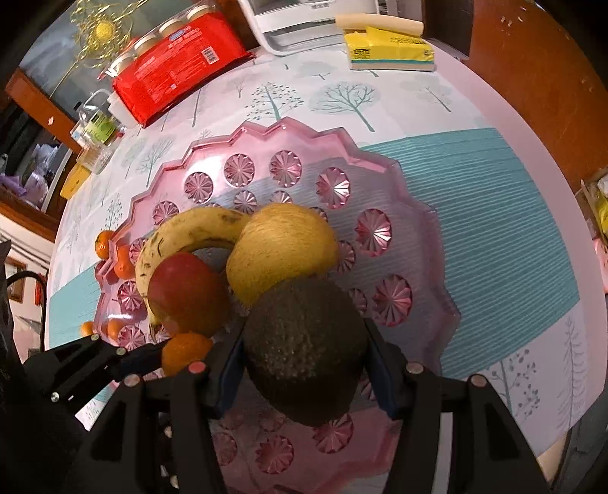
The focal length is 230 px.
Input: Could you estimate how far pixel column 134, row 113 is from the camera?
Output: 0.332 m.
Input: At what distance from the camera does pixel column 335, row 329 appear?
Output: 0.082 m.
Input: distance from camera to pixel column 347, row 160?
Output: 0.137 m.
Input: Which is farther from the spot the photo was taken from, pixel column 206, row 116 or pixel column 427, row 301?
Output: Pixel column 206, row 116.
